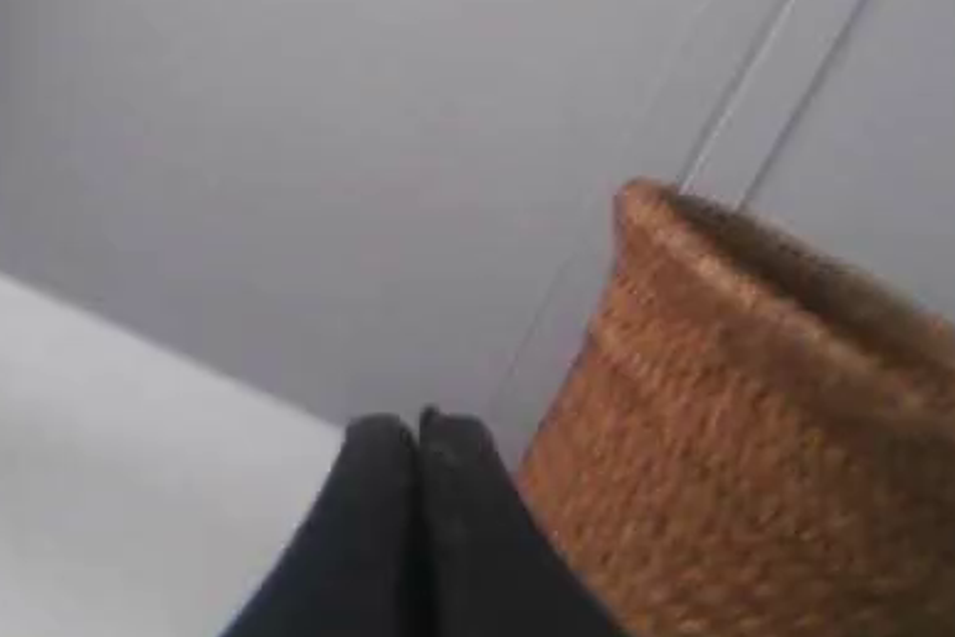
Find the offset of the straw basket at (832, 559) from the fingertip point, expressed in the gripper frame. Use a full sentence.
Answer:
The displacement from the fingertips to the straw basket at (832, 559) in the end-effector frame is 12.7 centimetres to the right, 15.9 centimetres down and 19.7 centimetres forward.
